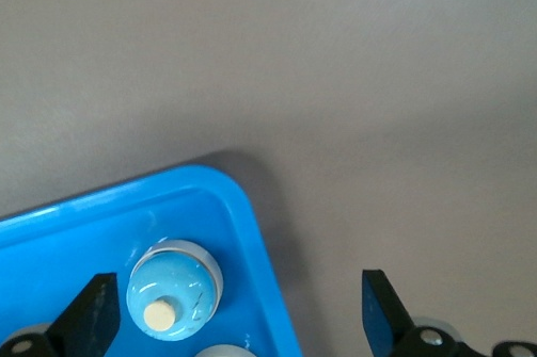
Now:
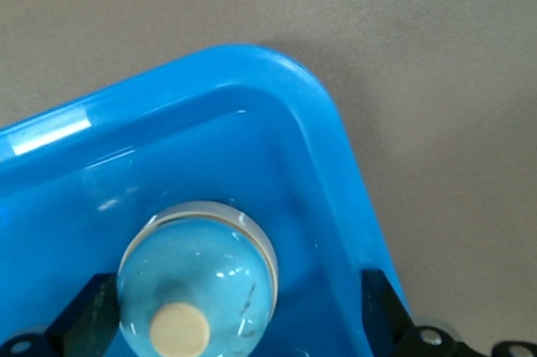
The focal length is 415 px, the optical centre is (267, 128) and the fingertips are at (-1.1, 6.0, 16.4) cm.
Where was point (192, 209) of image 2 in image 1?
[173, 246]
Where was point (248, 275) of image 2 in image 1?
[200, 286]
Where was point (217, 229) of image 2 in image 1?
[185, 260]
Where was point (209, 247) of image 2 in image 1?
[180, 270]
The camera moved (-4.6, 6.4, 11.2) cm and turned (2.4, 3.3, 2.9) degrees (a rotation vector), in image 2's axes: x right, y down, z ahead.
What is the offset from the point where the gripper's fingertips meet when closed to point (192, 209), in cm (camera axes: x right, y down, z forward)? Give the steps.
Match in image 1: (173, 246)
Lens distortion: small
With the camera's turn undone = (173, 246) rotated by (-2.4, -3.3, -2.9) degrees = (153, 272)
Disparity in y = 272 − 209 = 63 px
Pixels from centre = 272 − 128 = 144 px
Depth = (focal length × move down − pixels from centre × move ahead) / disparity = (415 × 6.4 − 144 × 11.2) / 63 = (2656 − 1612.8) / 63 = 1043.2 / 63 = 16.6 cm
Right of the camera = (x − centre x) × depth / focal length = (192 − 267) × 16.6 / 415 = -3.0 cm
Down from the camera = (y − centre y) × depth / focal length = (209 − 128) × 16.6 / 415 = 3.2 cm
Offset = (right, down, depth) − fingertips = (-3.0, 3.2, 16.6) − (-1.1, 6.0, 16.4) = (-1.9, -2.8, 0.2) cm
Between the fingers? no
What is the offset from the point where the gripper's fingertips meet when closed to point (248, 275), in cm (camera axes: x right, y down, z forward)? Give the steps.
Match in image 1: (200, 286)
Lens distortion: small
With the camera's turn undone = (200, 286) rotated by (-2.4, -3.3, -2.9) degrees = (183, 312)
Disparity in x = 183 − 248 = -65 px
Pixels from centre = 183 − 267 = -84 px
Depth = (focal length × move right − pixels from centre × move ahead) / disparity = (415 × (-4.6) − (-84) × 11.2) / (-65) = (-1909 − (-940.8)) / (-65) = -968.2 / (-65) = 14.9 cm
Right of the camera = (x − centre x) × depth / focal length = (248 − 267) × 14.9 / 415 = -0.7 cm
Down from the camera = (y − centre y) × depth / focal length = (275 − 128) × 14.9 / 415 = 5.3 cm
Offset = (right, down, depth) − fingertips = (-0.7, 5.3, 14.9) − (-1.1, 6.0, 16.4) = (0.4, -0.7, -1.5) cm
Between the fingers? yes
